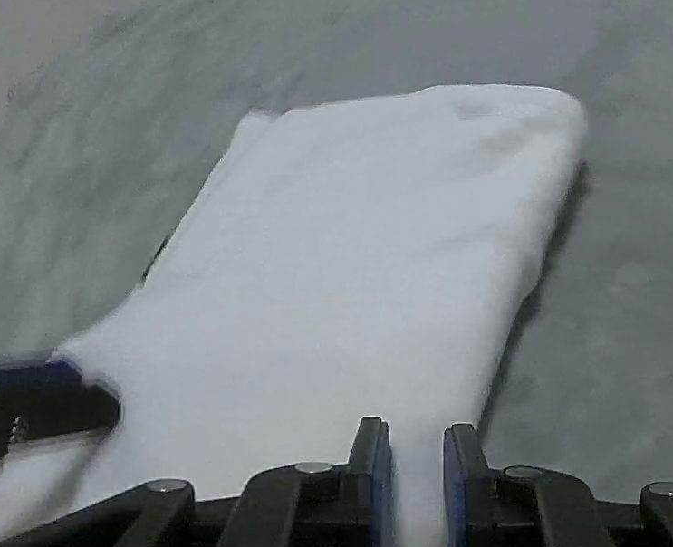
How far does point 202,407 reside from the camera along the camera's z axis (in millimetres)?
175

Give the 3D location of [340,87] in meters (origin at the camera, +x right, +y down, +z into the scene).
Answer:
(0.001, -0.105, 0.374)

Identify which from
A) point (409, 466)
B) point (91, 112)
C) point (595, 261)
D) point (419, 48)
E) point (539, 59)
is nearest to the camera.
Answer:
point (409, 466)

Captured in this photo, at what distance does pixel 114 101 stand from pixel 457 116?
1.094 feet

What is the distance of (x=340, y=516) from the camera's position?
3.65 inches

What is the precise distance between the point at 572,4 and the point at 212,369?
11.73 inches

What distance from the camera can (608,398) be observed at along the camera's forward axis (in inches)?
7.16

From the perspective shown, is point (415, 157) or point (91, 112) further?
point (91, 112)

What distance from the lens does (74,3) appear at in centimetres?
133.7

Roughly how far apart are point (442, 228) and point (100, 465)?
13.1cm

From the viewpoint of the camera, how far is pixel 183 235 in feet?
0.89

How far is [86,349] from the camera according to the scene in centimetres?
24.3

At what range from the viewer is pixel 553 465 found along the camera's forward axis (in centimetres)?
17.5

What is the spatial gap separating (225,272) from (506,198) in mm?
99

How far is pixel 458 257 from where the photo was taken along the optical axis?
7.48 inches

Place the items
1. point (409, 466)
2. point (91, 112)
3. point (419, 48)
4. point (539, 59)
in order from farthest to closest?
point (91, 112)
point (419, 48)
point (539, 59)
point (409, 466)

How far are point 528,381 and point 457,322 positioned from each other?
0.113ft

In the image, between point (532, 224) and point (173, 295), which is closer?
point (532, 224)

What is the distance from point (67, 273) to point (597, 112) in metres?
0.28

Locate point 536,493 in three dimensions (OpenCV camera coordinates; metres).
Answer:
(0.028, 0.031, 0.090)

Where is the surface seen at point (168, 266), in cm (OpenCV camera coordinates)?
(-6.6, -0.3, 26.0)

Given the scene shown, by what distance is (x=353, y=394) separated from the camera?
0.16 m
